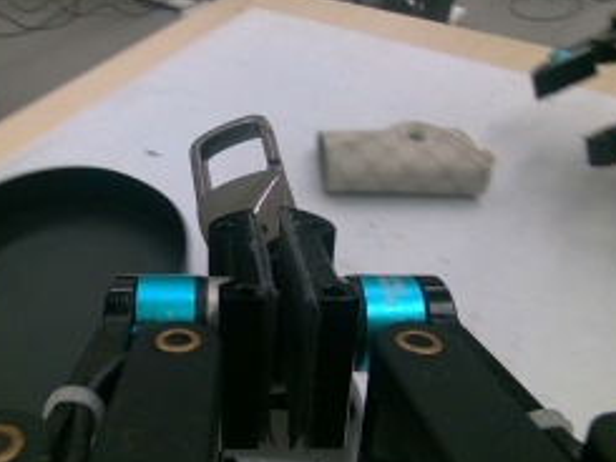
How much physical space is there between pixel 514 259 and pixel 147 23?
193.1 centimetres

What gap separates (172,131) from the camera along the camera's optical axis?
0.42m

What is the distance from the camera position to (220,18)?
621 millimetres

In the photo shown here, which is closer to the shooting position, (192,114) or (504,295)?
(504,295)

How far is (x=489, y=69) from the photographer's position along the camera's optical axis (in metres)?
0.54

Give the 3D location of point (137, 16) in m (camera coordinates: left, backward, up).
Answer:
(0.648, -2.012, 0.814)

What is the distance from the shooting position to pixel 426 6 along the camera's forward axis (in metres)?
1.88

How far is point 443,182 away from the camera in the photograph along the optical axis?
1.244 feet

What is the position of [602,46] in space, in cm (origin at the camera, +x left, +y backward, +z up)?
(-19.1, -40.1, 12.2)

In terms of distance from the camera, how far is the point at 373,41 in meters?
0.57

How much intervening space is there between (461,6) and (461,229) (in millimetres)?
2115

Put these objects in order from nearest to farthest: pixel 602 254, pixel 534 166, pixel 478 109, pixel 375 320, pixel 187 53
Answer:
pixel 375 320 < pixel 602 254 < pixel 534 166 < pixel 478 109 < pixel 187 53

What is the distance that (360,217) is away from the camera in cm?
37.0

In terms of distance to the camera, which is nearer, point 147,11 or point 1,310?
point 1,310

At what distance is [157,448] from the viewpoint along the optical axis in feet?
0.17

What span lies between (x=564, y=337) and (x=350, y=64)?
1.054 feet

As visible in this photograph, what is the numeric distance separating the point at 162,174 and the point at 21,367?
0.17 m

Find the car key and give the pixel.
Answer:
[247,182]
